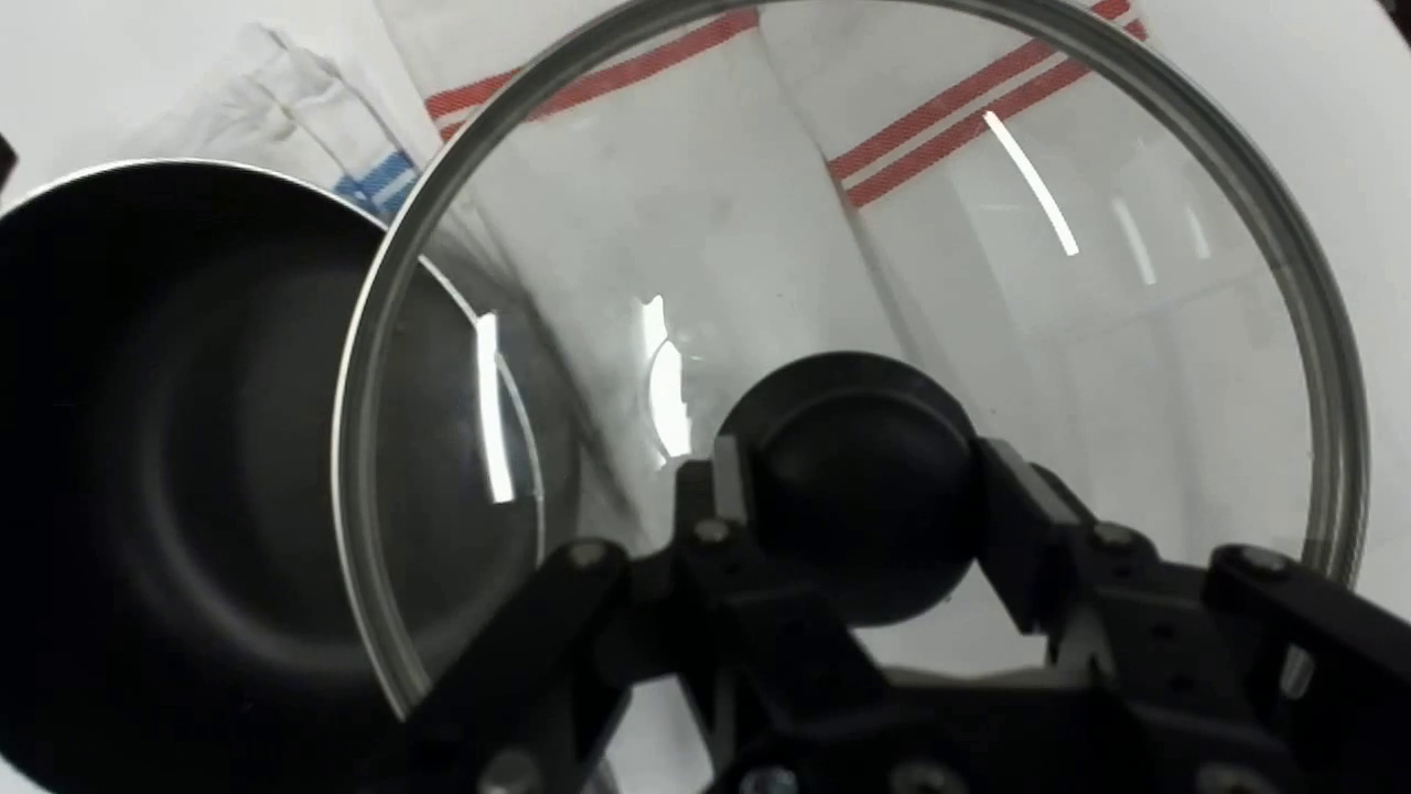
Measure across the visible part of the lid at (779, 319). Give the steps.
True span: about 24.1 cm
Endpoints: (342, 380), (1318, 246)
Span in pixels = sqrt((1318 - 342)^2 + (380 - 246)^2) = 985 px
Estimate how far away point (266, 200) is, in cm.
30.7
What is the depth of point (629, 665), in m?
0.12
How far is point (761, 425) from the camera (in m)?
0.16
